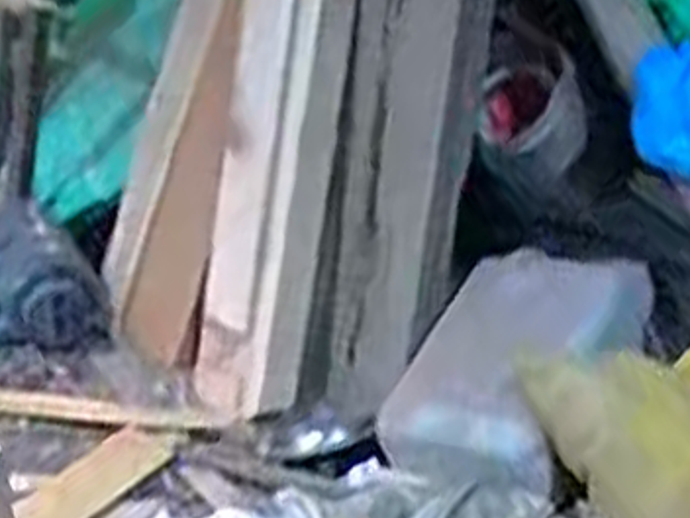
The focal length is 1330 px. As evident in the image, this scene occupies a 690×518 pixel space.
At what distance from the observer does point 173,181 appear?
1.783 m

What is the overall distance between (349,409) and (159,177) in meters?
0.448

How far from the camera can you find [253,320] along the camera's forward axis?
1561 millimetres

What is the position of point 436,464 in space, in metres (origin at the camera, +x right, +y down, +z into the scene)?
(0.085, 0.192, 1.240)

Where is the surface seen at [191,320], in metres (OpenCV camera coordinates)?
(-0.189, 0.076, 1.651)

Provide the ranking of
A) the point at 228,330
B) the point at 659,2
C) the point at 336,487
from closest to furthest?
1. the point at 336,487
2. the point at 659,2
3. the point at 228,330

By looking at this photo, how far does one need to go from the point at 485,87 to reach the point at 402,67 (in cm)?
9.7

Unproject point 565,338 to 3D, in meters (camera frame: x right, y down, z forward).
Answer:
(0.236, 0.085, 1.413)

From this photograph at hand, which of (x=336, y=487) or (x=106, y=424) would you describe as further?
(x=106, y=424)

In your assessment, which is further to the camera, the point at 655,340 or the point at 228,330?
the point at 228,330

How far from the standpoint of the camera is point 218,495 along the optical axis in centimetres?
139.3

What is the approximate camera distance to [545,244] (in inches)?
58.66

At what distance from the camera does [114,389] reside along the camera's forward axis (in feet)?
5.402

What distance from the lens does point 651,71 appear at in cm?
126.7

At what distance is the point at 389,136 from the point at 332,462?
37.4cm

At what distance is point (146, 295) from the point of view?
1.766 m

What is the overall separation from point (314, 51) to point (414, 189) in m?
0.189

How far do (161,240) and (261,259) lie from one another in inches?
10.69

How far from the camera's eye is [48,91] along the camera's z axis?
2301mm

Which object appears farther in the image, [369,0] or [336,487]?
[369,0]

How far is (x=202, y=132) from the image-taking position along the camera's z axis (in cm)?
177.6

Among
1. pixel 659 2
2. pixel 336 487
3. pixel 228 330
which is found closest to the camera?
pixel 336 487

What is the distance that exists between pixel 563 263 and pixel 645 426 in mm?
306
